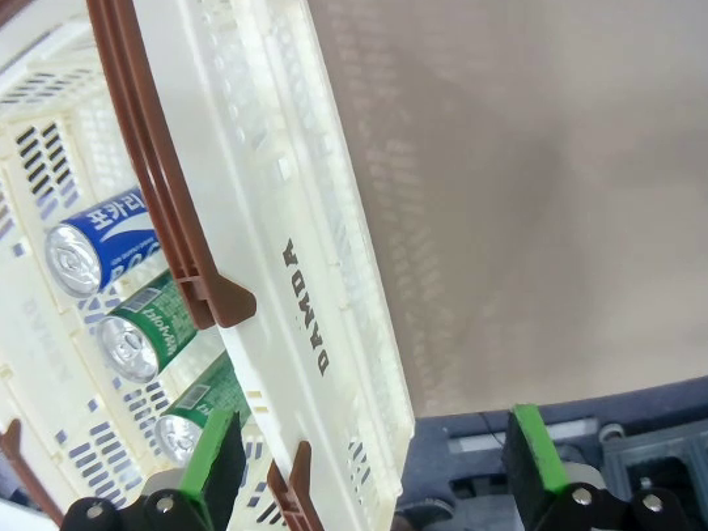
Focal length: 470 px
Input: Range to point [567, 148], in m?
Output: 0.291 m
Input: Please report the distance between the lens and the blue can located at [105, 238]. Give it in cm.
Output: 26.0 cm
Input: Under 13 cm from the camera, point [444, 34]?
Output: No
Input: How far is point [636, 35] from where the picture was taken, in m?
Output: 0.248 m
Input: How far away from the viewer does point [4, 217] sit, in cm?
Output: 29.2 cm
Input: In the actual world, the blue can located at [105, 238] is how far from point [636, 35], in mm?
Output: 363 mm
